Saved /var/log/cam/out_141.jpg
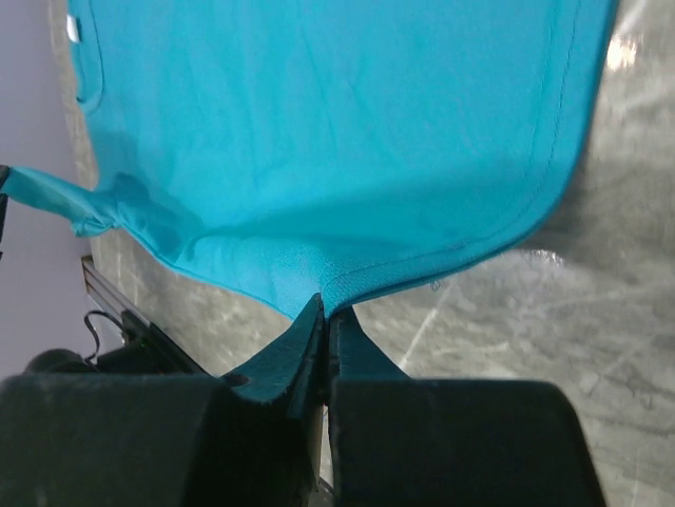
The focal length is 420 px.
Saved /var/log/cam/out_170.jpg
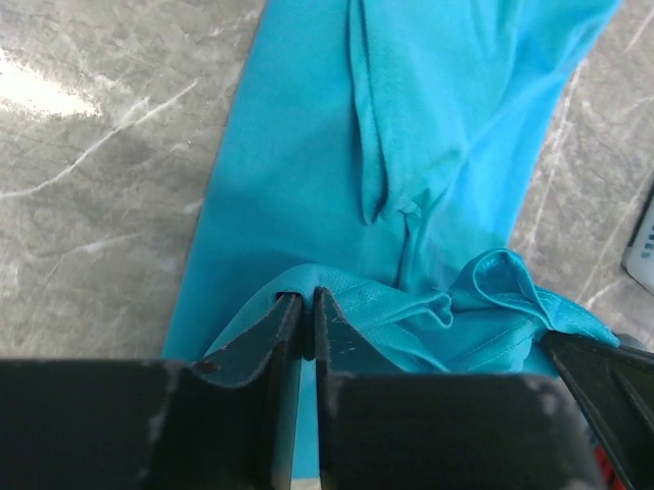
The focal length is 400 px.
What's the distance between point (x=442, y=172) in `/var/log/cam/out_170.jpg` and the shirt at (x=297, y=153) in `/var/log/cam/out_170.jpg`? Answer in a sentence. The actual distance between point (x=442, y=172) in `/var/log/cam/out_170.jpg` and the shirt at (x=297, y=153) in `/var/log/cam/out_170.jpg` is close to 0.089 meters.
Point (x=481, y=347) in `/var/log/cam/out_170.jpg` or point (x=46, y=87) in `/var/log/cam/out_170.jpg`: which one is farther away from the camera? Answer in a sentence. Of point (x=481, y=347) in `/var/log/cam/out_170.jpg` and point (x=46, y=87) in `/var/log/cam/out_170.jpg`, the camera is farther from point (x=481, y=347) in `/var/log/cam/out_170.jpg`.
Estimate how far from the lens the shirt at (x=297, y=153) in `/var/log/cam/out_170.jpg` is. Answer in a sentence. In camera coordinates, the shirt at (x=297, y=153) in `/var/log/cam/out_170.jpg` has a depth of 0.197 meters.
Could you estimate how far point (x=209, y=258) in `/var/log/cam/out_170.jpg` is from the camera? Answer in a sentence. Point (x=209, y=258) in `/var/log/cam/out_170.jpg` is at a depth of 0.190 meters.
